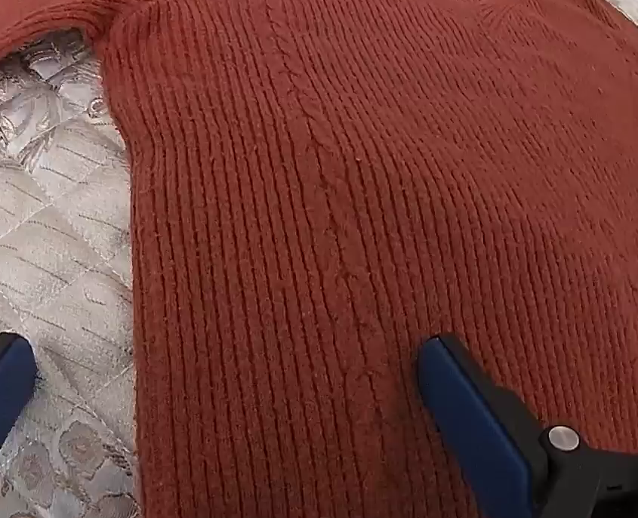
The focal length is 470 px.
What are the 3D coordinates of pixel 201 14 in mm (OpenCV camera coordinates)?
(-46, -102, 171)

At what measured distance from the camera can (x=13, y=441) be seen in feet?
0.31

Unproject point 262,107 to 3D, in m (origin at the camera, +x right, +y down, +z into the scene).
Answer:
(-0.018, -0.050, 0.148)

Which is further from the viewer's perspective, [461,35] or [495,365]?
[461,35]

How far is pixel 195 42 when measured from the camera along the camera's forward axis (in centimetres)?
16.1

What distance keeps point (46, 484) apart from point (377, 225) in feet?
0.38

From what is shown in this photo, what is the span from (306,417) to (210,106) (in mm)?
101

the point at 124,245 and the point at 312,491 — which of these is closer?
the point at 312,491

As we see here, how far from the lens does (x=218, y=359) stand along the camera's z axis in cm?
10.9

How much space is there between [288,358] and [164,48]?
125 millimetres

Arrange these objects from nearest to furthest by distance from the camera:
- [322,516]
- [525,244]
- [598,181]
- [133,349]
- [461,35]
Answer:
[322,516], [133,349], [525,244], [598,181], [461,35]

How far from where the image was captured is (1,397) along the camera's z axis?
83 millimetres

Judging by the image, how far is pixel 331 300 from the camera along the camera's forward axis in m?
0.12

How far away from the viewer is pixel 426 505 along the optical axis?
0.333 ft

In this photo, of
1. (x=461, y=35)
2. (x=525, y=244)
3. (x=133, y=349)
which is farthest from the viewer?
(x=461, y=35)

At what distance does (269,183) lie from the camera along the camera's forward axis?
0.13 metres

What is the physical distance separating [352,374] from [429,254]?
42 mm

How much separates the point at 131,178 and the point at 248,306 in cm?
5.5

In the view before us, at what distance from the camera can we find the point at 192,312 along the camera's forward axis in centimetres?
11.4

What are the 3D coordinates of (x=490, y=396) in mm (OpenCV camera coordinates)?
(37, 30, 92)

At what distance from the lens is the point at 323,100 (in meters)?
0.16

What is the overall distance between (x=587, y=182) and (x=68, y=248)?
194 mm

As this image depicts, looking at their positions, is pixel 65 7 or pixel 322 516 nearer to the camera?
pixel 322 516
